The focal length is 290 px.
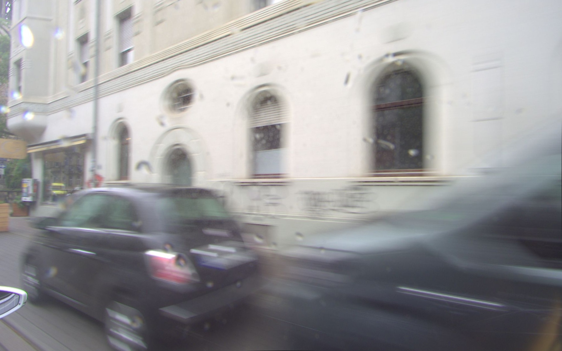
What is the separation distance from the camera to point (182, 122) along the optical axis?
824cm

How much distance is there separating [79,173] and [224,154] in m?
14.2

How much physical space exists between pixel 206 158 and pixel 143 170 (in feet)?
9.50

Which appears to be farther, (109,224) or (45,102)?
(45,102)

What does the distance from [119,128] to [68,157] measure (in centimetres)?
871

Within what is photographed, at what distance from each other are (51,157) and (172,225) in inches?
605

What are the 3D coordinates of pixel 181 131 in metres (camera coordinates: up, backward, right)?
(1.36, -8.22, -2.85)

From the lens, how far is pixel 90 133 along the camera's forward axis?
10.8 metres

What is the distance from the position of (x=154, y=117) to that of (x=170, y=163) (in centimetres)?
152

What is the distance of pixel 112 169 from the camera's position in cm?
1043

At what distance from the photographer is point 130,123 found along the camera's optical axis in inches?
380

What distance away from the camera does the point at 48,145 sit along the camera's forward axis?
12.7 m

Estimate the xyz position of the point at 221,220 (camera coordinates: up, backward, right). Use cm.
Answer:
(-45, -343, -71)

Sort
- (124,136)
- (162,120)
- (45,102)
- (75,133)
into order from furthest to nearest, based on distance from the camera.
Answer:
1. (45,102)
2. (75,133)
3. (124,136)
4. (162,120)

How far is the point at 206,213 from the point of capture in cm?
378

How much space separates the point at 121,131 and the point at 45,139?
615cm

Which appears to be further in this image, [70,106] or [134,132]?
[70,106]

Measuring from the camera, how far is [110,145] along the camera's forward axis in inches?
412

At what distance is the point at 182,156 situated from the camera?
28.4ft

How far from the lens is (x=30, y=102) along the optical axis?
1323 cm

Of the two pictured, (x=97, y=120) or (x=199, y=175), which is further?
(x=97, y=120)

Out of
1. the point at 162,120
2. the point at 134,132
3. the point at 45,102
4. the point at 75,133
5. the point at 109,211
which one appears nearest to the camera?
the point at 109,211

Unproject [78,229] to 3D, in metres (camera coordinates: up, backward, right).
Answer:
(-0.51, -3.13, -2.21)
